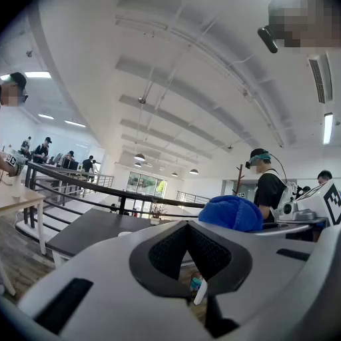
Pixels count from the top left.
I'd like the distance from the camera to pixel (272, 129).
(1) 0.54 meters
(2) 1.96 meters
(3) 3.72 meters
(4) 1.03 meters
(2) 1.96 meters
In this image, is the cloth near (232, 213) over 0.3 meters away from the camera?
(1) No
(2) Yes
(1) No
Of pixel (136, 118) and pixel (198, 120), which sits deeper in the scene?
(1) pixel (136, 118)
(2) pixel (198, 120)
(1) pixel (136, 118)
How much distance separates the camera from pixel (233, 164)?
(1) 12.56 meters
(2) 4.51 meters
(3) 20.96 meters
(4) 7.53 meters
(2) 4.51 meters
